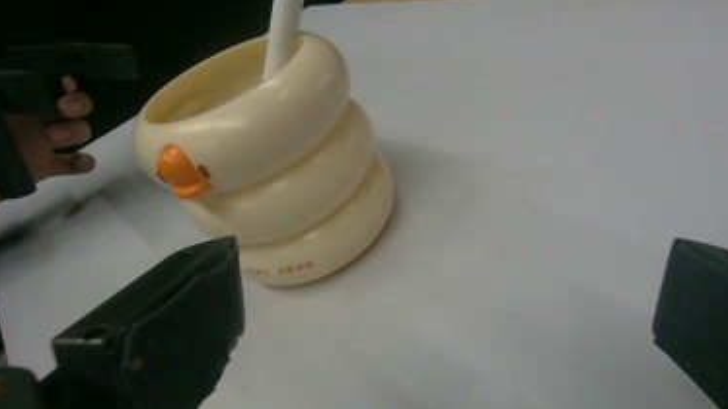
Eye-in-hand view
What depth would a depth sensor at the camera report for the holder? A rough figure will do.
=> 165 mm
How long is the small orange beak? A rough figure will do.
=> 20 mm
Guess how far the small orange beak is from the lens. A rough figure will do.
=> 158 mm
